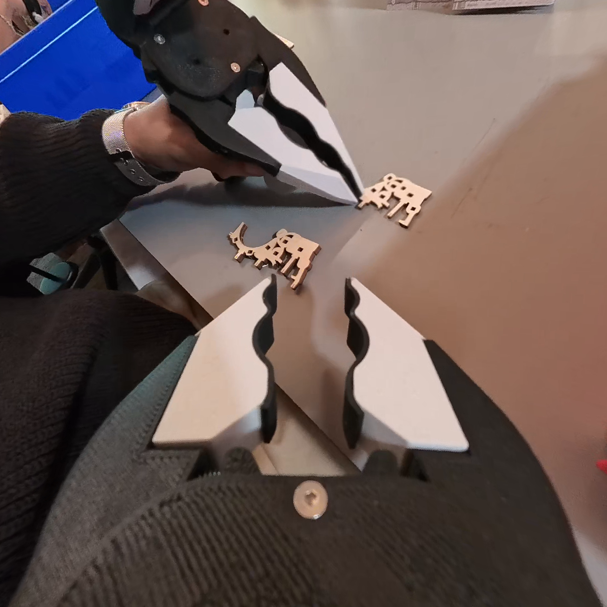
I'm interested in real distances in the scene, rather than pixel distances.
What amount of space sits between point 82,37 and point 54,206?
296mm

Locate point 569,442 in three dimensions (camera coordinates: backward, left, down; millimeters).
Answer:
(-118, -116, 60)

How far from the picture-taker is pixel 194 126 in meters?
0.18

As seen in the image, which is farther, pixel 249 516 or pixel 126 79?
pixel 126 79

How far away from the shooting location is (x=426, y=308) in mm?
166

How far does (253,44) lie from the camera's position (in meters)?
0.18

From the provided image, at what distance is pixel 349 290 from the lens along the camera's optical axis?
125mm

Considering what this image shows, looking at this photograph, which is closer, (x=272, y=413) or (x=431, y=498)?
(x=431, y=498)

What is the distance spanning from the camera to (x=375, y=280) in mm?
186

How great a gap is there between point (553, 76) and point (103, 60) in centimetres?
54.1

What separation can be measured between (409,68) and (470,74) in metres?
0.06

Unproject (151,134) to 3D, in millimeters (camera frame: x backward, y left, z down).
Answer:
(-227, 118, -132)

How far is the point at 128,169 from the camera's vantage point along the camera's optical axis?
253mm

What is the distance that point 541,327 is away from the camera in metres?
0.14

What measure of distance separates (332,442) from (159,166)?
10.20 inches

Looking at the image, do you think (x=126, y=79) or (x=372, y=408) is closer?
(x=372, y=408)

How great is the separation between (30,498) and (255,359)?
0.490 ft

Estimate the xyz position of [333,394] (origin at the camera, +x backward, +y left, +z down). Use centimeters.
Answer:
(-16.3, -1.8, 5.3)

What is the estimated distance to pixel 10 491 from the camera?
13.7 cm

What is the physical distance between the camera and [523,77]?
21.7cm

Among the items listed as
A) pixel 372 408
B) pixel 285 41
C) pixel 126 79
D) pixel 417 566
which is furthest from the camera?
pixel 126 79

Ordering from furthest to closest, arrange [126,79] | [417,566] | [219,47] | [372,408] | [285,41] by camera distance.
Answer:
[126,79], [285,41], [219,47], [372,408], [417,566]

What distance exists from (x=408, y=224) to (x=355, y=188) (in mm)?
51
